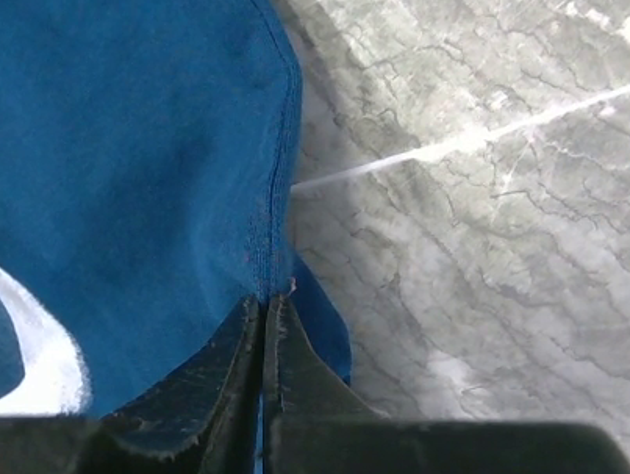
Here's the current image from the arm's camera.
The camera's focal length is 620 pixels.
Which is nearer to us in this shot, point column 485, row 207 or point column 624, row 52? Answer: Looking at point column 485, row 207 and point column 624, row 52, what sits nearer the lens is point column 624, row 52.
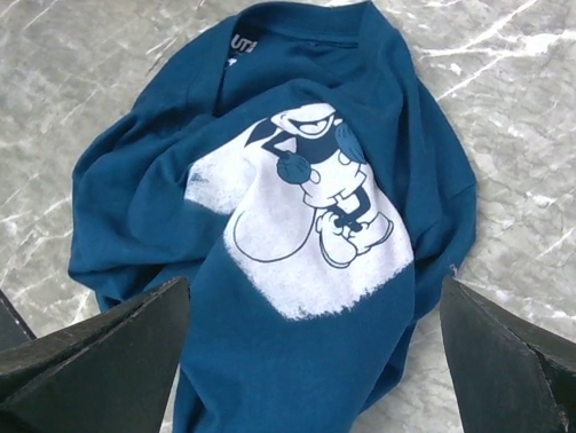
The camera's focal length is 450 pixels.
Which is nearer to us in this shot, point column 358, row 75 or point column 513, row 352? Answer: Looking at point column 358, row 75 and point column 513, row 352, what sits nearer the lens is point column 513, row 352.
